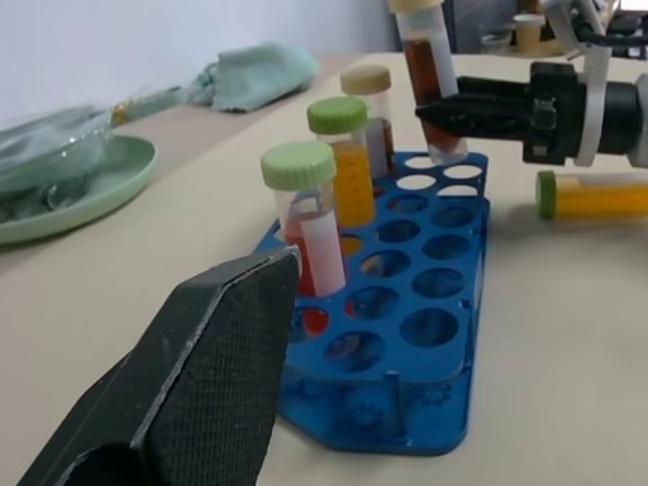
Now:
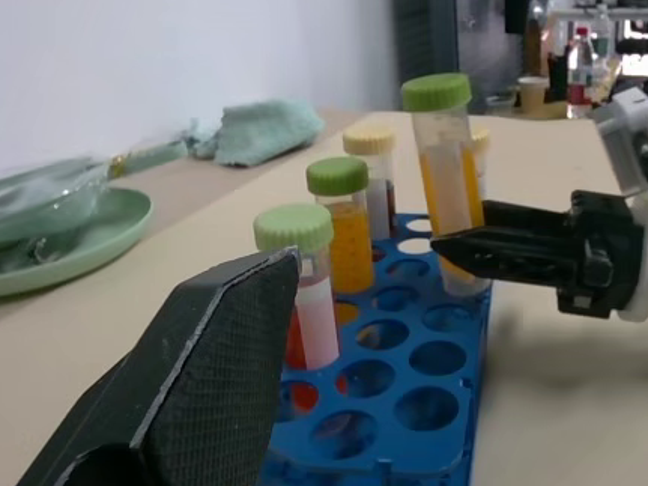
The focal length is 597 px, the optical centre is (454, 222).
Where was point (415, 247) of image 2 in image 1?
[413, 183]
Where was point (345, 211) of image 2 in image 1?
[346, 149]
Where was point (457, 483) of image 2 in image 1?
[459, 394]
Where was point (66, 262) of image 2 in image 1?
[78, 208]
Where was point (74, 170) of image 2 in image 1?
[77, 119]
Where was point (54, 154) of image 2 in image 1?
[55, 104]
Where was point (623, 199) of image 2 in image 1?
moved
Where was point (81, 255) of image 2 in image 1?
[92, 200]
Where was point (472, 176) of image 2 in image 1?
moved
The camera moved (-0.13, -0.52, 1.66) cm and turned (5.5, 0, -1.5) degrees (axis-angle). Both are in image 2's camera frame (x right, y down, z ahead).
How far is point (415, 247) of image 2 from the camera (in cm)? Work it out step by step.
Same point in image 1: (413, 183)
Lens distortion: small
Corrected for the turn = (413, 183) rotated by (-5.5, 0, 1.5) degrees = (413, 239)
Shift in y = 239 - 247 = -8 px, too small to triangulate
Depth by eye ~ 41.0 cm
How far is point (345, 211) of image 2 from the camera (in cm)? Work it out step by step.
Same point in image 1: (346, 149)
Lens distortion: small
Corrected for the turn = (346, 149) rotated by (-5.5, 0, 1.5) degrees = (348, 204)
Shift in y = 204 - 211 = -7 px, too small to triangulate
Depth by eye ~ 32.8 cm
